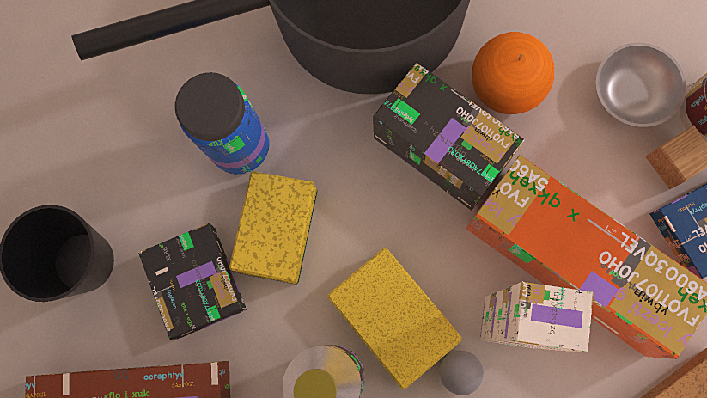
The bottle at column 324, row 382 and the sponge at column 394, row 318 differ in depth, and the closer of them is the bottle.
Seen from the camera, the box at column 594, row 260 lies at a depth of 24.0 in.
In this image, the depth of the surface at column 50, row 271 is roughly 27.2 in.
The camera is separated from the surface at column 29, row 265 by 26.1 in.
The segment joining the bottle at column 324, row 382 and the box at column 594, row 260 has a length of 10.3 in.
Measured in 3D, the distance from the surface at column 452, row 370 to the sponge at column 394, row 318 is 2.7 in.
